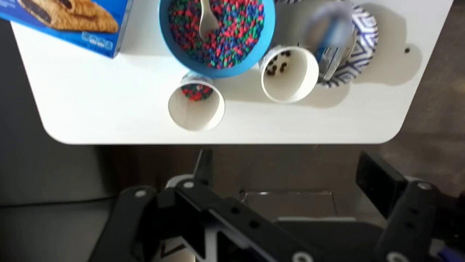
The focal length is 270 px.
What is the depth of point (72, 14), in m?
0.39
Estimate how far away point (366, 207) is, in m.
1.88
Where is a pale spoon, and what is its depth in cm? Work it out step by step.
Position in the image: (208, 23)
Endpoints: (199, 20), (217, 20)
Apparent span = 217 − 199 = 18 px
Real span ≈ 2.9 cm
Depth = focal length × real span / apparent span = 270 × 2.9 / 18 = 43.5 cm
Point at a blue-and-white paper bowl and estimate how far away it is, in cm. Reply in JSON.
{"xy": [366, 39], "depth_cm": 48.2}
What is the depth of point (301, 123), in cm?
58.1
